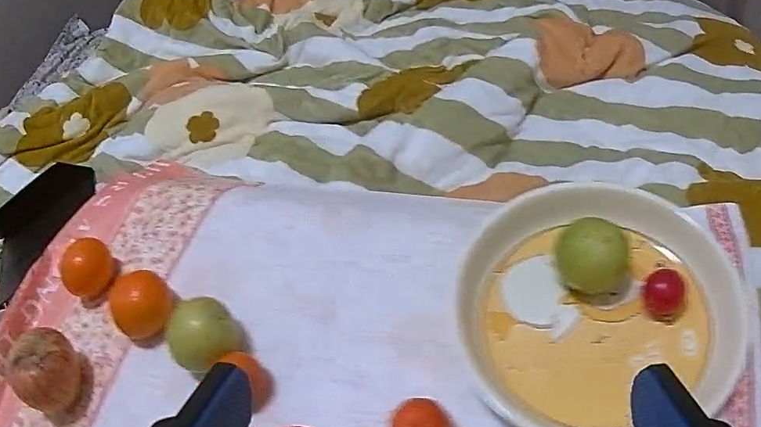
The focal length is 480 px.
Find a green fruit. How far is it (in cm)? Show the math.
Pixel: (590, 253)
Edges: (591, 217), (591, 293)
Size in pixels = 293 - 217 = 76 px
Real size ≈ 5.0 cm
Distance from the camera = focal length * real size / size in pixels = 480 * 5.0 / 76 = 31.6 cm
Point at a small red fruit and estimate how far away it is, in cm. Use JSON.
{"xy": [664, 285], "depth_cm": 28.9}
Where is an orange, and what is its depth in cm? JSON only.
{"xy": [142, 299], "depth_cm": 31.7}
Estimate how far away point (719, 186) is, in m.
0.518
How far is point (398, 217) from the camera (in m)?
0.391
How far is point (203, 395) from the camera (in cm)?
8.8
